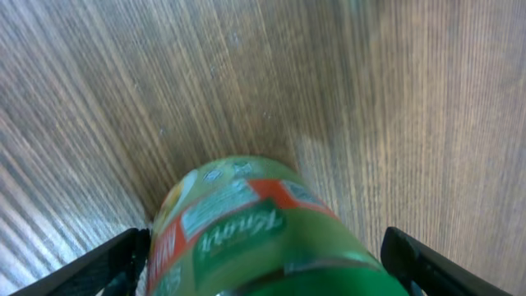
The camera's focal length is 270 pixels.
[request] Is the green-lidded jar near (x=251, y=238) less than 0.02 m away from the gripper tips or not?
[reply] No.
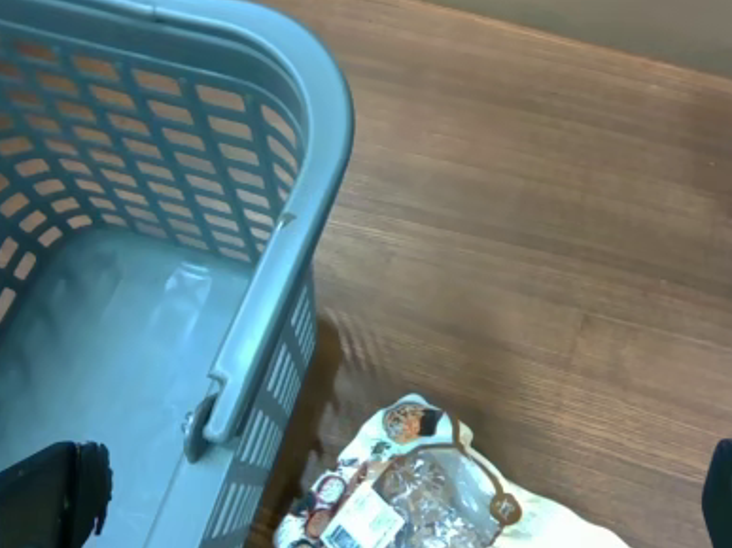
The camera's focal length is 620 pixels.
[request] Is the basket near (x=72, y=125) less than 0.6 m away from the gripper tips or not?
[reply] Yes.
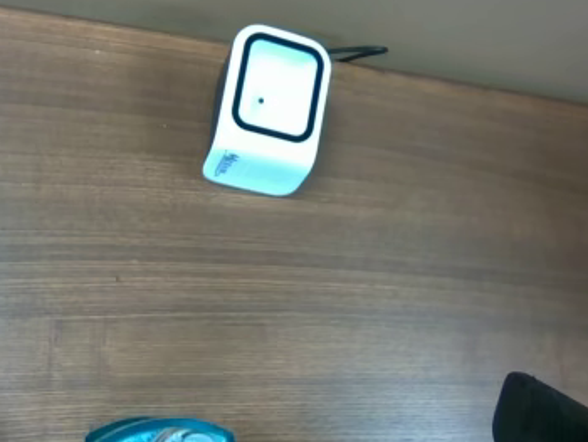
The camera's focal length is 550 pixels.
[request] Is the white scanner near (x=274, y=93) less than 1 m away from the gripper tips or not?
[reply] Yes.
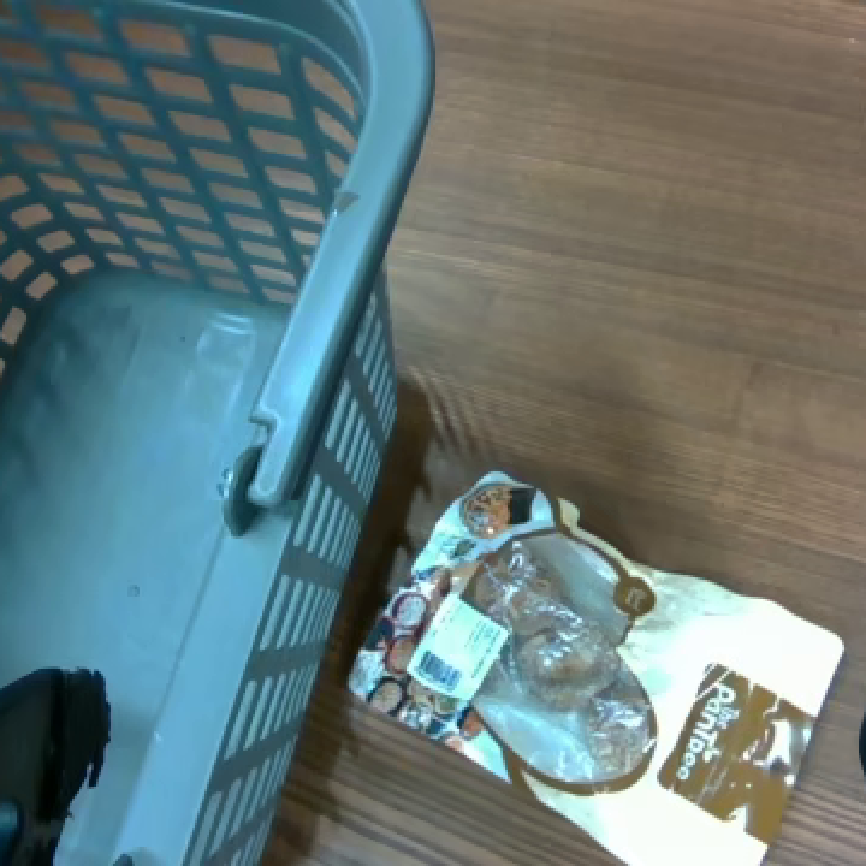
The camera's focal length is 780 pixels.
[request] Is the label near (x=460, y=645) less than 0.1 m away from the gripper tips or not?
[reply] No.
